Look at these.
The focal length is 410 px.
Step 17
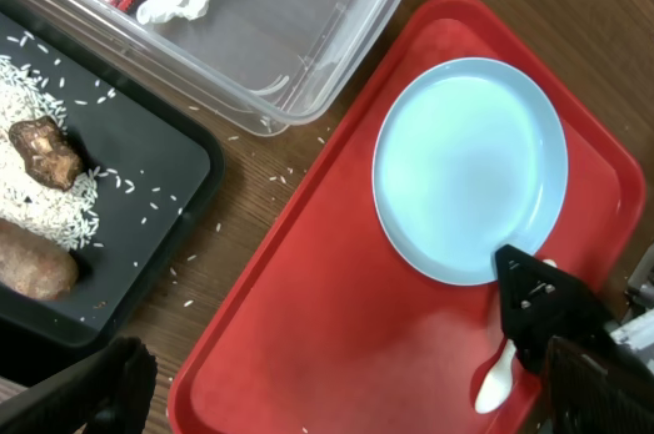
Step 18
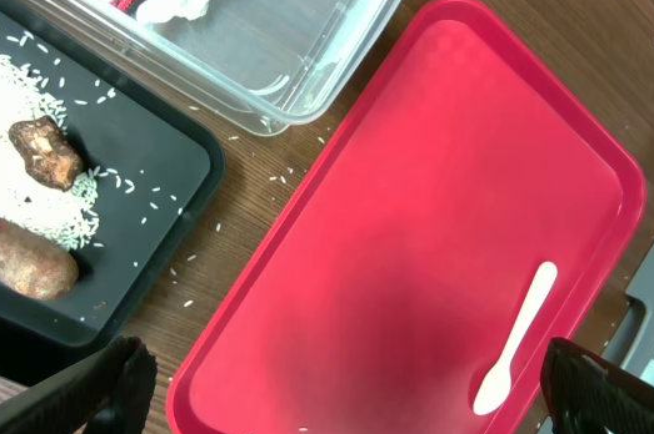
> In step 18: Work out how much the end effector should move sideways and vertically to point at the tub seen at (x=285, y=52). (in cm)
4.6 left, 4.9 up
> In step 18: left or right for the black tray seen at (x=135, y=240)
left
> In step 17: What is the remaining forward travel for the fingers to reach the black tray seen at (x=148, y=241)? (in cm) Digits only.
17.4
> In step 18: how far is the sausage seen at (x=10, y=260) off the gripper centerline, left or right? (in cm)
19.5 left
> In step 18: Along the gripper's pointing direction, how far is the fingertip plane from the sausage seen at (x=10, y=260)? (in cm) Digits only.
12.6
